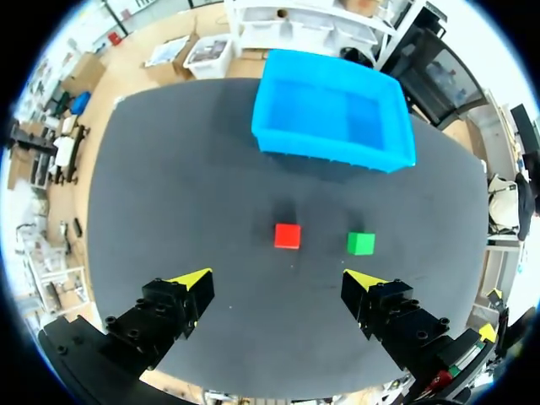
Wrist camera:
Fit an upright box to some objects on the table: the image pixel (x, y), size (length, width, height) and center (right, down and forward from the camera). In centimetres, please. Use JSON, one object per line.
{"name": "green cube", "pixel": [359, 244], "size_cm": [3.7, 3.1, 2.8], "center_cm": [12.9, 5.8, 23.1]}
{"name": "blue plastic bin", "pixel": [312, 105], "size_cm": [23.1, 18.1, 6.9], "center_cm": [10.2, -14.8, 22.8]}

